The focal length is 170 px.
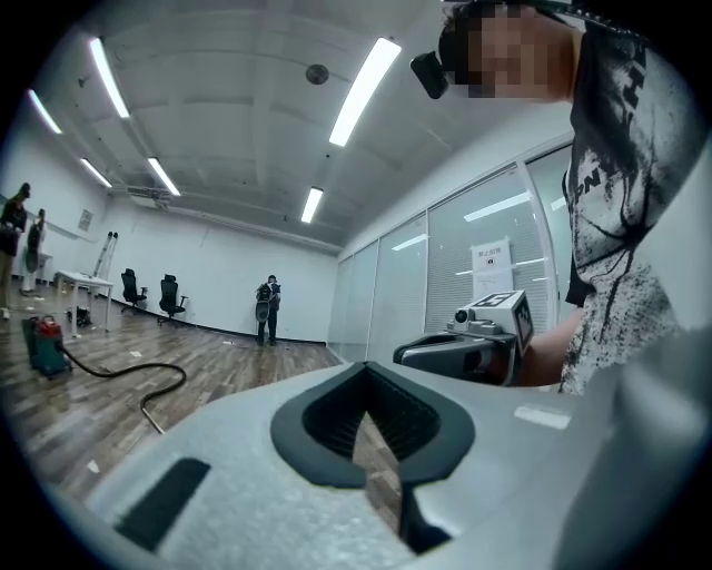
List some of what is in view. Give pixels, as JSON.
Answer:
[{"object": "cleaner", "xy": [45, 344]}]

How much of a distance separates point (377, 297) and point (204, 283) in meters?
4.177

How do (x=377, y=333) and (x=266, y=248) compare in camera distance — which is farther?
(x=266, y=248)

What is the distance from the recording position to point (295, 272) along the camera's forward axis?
435.9 centimetres

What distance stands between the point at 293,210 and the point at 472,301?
4.295 metres

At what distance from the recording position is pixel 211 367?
5.612 feet

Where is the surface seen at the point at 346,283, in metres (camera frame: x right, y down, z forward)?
(-0.327, -0.053, 3.961)

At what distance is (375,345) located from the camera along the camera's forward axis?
2430 millimetres

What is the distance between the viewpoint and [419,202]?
2.072 meters

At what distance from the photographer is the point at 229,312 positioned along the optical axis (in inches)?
138.49

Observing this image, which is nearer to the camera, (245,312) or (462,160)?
(462,160)

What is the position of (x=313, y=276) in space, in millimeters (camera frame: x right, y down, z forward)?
(-1308, -247, 4559)

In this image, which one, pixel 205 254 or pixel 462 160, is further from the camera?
pixel 205 254

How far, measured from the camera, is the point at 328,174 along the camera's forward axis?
3.029 metres

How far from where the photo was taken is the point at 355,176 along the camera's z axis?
3.015 meters

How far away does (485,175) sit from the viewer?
3.984 ft

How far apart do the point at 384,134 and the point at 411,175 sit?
77.7cm

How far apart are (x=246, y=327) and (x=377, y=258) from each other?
359.2cm
